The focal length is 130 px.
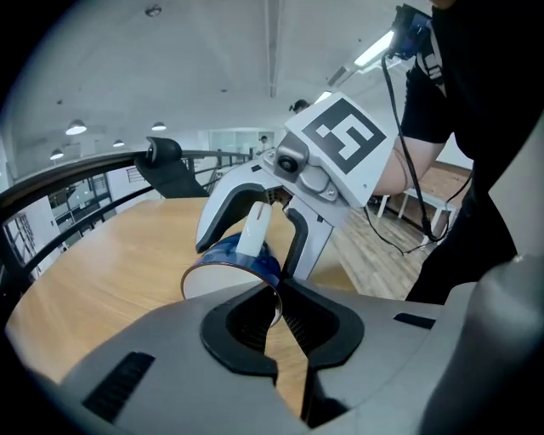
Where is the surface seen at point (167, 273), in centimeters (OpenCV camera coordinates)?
(-18.5, 10.0, 17.2)

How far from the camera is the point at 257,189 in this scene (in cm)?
12.0

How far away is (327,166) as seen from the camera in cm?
9.1

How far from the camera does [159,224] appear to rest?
312 millimetres

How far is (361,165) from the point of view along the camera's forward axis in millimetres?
84

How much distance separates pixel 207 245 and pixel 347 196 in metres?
0.14

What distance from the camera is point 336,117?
0.274 feet

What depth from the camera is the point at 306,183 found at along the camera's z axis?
102 mm

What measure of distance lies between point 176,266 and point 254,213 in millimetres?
205

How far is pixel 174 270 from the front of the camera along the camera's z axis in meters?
0.18

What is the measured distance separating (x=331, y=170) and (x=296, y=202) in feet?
0.14

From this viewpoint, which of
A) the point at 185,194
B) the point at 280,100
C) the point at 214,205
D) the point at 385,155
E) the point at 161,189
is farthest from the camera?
the point at 280,100

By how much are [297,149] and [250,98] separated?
583.6 cm

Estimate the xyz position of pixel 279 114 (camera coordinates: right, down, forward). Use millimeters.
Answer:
(170, -4320, 4586)

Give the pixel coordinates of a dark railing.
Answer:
(76, 183)

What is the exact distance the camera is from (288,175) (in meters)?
0.11

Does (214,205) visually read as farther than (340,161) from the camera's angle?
Yes

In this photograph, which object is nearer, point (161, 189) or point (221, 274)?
point (221, 274)
